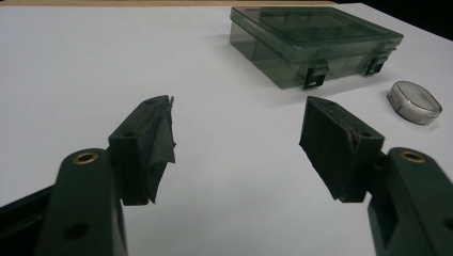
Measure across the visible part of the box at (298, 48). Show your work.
True size ≈ 21.6 cm
Edges: (235, 48), (395, 48)
Size in the image = 395 - 235 = 160 px
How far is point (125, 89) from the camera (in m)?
0.22
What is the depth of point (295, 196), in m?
0.16
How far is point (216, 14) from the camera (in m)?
0.41
